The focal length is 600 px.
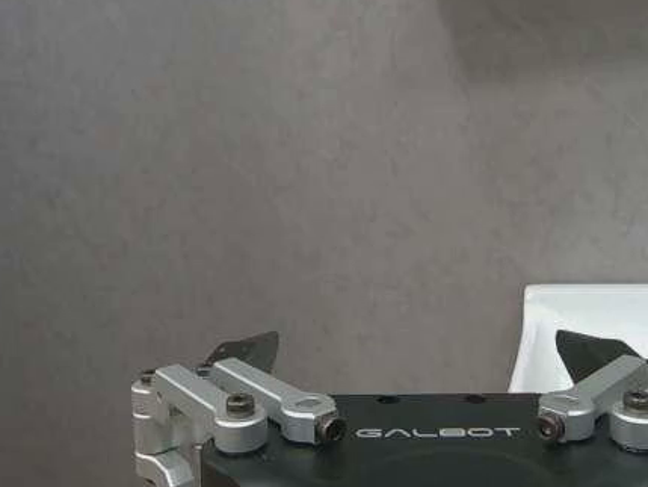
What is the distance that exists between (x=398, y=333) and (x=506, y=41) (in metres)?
0.382

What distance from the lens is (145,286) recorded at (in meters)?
0.915

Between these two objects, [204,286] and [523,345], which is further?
[204,286]

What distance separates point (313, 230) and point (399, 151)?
15.9 cm

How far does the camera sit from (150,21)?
771mm

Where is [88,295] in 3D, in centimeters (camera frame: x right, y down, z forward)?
(-36.3, 7.9, 96.7)

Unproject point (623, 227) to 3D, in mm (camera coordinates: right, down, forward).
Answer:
(325, -17, 612)

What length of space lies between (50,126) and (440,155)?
1.891 ft

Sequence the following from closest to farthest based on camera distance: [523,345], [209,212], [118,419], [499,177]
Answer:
1. [523,345]
2. [499,177]
3. [209,212]
4. [118,419]

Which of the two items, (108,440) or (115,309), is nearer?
(115,309)

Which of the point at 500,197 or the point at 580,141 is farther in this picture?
the point at 500,197

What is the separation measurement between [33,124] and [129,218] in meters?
0.199

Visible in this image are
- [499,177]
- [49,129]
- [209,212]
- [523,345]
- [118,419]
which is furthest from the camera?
[118,419]

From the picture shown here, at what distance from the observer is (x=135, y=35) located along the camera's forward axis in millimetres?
787

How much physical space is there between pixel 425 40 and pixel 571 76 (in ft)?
0.534

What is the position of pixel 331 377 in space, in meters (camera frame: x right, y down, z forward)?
(0.012, 0.183, 0.833)

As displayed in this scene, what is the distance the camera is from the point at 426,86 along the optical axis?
65.1cm

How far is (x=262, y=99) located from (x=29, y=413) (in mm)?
747

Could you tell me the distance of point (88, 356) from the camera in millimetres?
1010

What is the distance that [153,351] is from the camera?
37.40 inches

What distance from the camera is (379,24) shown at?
65.1 centimetres

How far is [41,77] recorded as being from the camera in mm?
870

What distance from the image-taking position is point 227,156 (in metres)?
0.788
